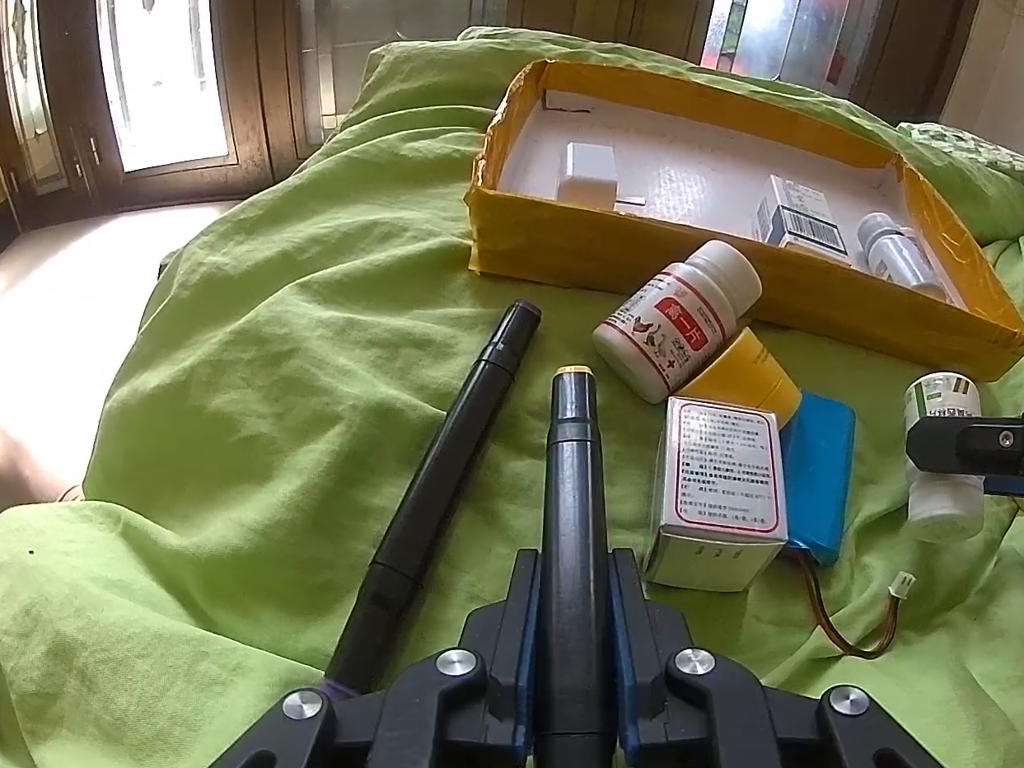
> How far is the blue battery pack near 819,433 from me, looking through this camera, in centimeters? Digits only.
17.2
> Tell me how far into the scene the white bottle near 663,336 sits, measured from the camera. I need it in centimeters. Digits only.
16.3
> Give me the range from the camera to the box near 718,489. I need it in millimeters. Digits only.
129
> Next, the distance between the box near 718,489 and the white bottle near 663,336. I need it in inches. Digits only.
2.3
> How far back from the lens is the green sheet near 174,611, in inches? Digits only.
4.0
